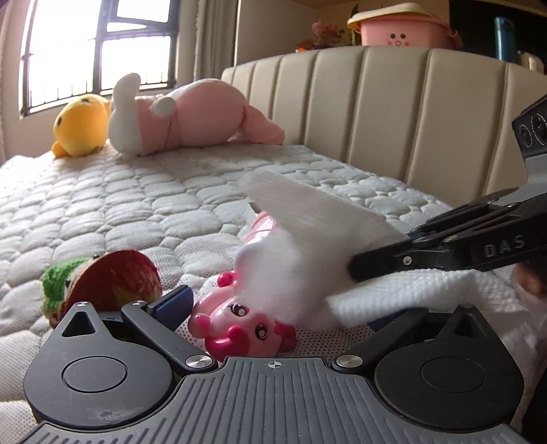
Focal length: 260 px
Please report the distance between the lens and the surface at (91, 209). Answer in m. Roughly 0.316 metres.
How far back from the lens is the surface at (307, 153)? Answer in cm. It's 66.3 centimetres away.
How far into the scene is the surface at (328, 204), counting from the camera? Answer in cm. Maybe 13.5 centimetres.
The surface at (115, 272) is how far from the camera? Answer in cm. Somewhere near 11.1 centimetres.
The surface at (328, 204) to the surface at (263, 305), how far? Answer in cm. approx 6.3 centimetres
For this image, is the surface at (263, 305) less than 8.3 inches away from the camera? yes
